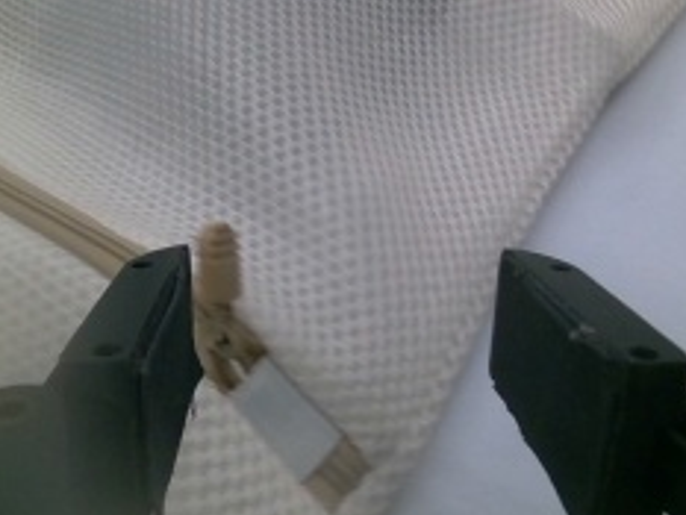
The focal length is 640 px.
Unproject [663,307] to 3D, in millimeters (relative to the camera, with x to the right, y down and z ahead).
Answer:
(80, 13, 167)

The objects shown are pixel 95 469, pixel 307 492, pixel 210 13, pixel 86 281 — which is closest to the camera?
pixel 95 469

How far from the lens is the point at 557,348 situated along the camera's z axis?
84 millimetres

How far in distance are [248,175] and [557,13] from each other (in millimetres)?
118

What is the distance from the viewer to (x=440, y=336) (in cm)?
15.3

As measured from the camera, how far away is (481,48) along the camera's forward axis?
0.200m

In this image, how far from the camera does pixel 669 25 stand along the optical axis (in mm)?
240

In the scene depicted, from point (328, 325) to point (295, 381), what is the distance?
15 millimetres

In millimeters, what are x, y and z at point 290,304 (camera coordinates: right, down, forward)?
(-12, 11, 146)

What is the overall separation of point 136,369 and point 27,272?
10.4 centimetres

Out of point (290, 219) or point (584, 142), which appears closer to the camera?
point (290, 219)

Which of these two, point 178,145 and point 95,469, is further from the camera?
point 178,145

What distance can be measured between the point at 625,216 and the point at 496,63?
5.9 cm

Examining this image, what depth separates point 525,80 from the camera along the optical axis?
197mm

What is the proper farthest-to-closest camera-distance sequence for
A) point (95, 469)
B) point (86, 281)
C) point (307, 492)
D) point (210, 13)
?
point (210, 13) > point (86, 281) > point (307, 492) > point (95, 469)

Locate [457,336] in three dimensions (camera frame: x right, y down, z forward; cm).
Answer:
(2.7, 1.9, 15.5)

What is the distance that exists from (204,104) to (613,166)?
123mm

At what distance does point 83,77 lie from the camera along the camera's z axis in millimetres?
194

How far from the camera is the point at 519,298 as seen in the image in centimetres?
9.5

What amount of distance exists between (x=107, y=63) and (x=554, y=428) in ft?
0.552

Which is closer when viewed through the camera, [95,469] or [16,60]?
[95,469]

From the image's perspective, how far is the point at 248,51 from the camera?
180mm

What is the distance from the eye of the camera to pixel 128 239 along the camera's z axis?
0.159 meters
